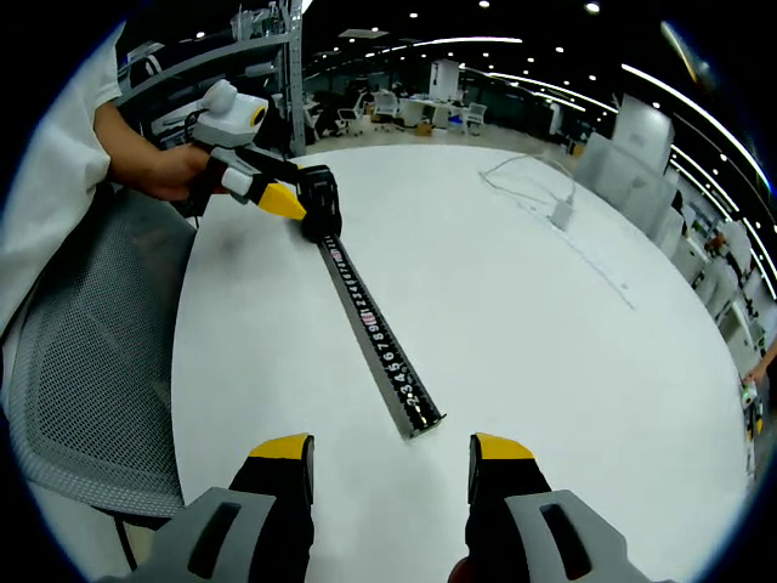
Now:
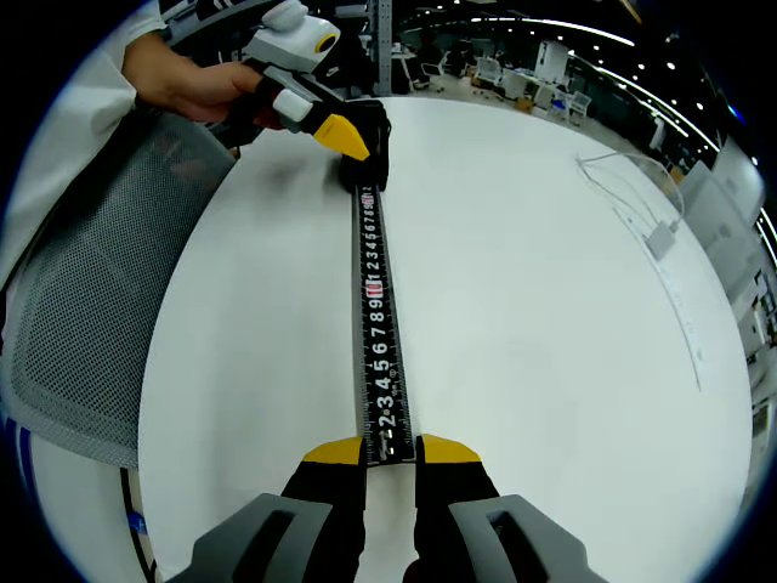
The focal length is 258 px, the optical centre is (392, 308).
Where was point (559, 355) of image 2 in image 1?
[502, 318]
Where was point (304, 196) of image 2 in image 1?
[275, 255]
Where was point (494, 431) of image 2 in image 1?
[478, 376]
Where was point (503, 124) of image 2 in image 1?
[411, 159]
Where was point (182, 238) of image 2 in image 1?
[166, 310]
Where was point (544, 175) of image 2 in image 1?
[455, 195]
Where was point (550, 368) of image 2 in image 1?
[499, 327]
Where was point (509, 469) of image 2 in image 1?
[500, 398]
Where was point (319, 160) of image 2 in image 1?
[275, 224]
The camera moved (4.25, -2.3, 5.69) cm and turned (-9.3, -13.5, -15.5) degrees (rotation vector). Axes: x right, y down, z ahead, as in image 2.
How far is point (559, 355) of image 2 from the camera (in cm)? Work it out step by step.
In image 1: (502, 318)
Lens distortion: too large to triangulate
Estimated depth: about 15.1 cm
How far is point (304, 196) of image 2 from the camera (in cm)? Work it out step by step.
In image 1: (275, 255)
Lens distortion: too large to triangulate
Estimated depth: about 22.3 cm
